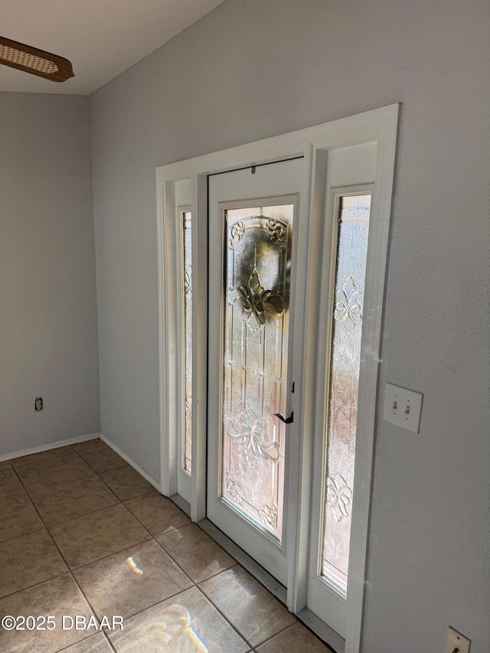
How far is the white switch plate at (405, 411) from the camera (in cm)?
154.0
